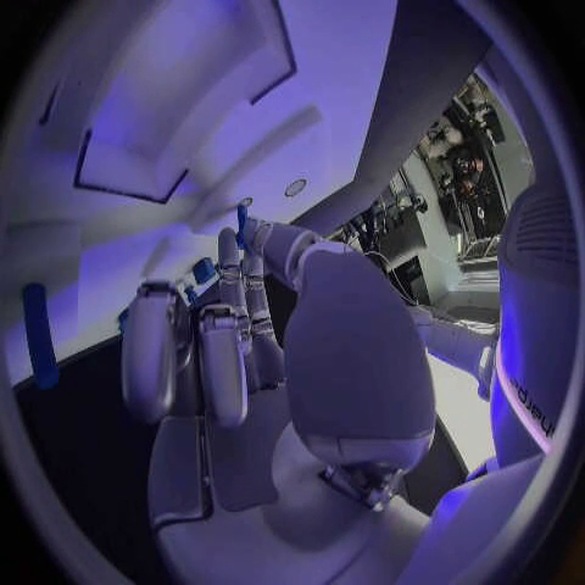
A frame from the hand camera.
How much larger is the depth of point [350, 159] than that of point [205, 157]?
~88mm
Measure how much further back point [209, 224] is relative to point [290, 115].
~50mm
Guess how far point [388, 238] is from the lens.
~1335mm
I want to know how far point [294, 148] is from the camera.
~96mm
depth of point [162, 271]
~132mm
